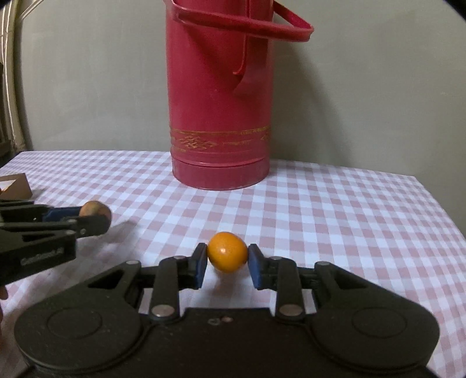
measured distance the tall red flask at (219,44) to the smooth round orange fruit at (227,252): 20.6cm.
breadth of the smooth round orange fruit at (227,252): 2.7cm.
